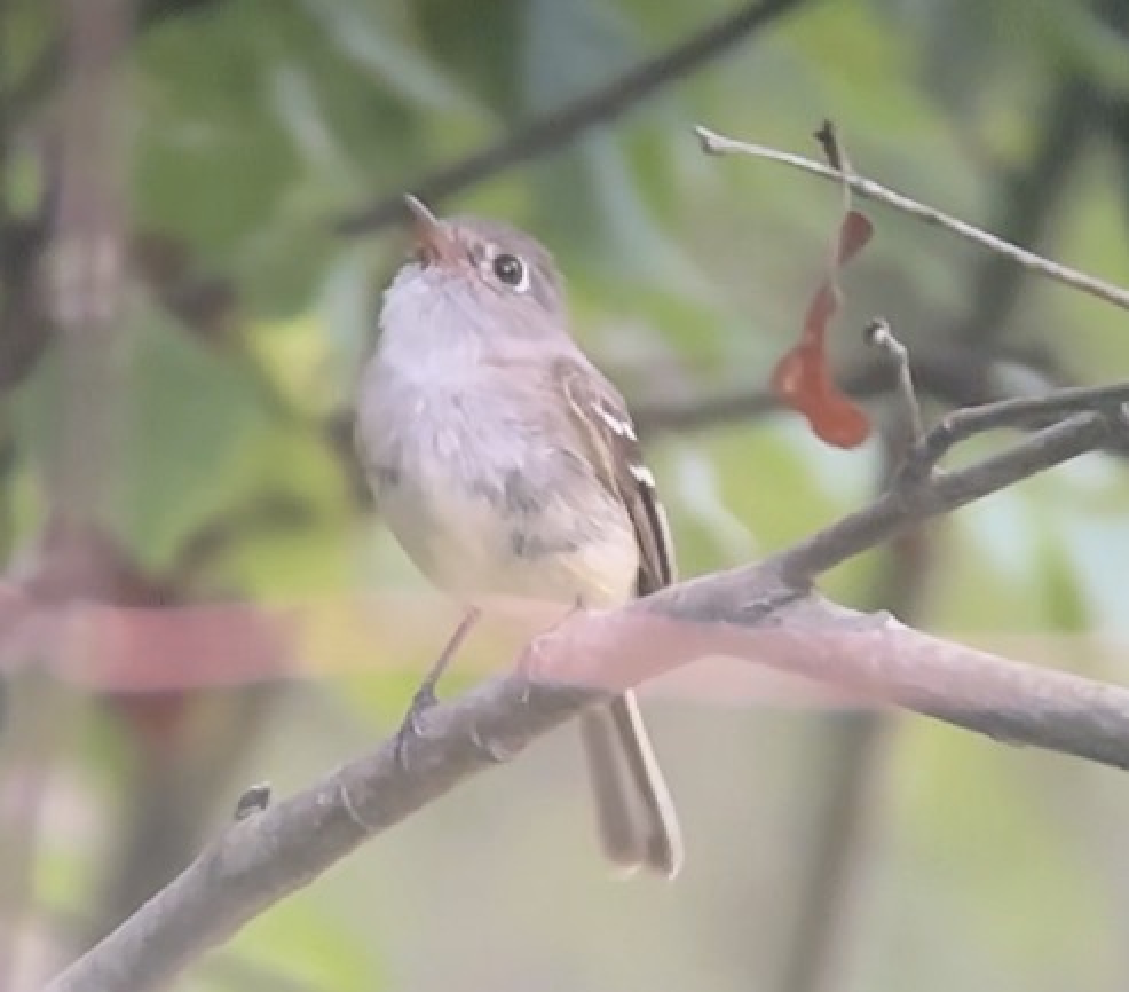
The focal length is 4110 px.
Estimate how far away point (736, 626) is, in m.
0.516
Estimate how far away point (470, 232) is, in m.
0.716
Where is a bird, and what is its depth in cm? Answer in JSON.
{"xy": [516, 473], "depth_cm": 66.4}
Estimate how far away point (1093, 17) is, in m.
0.668
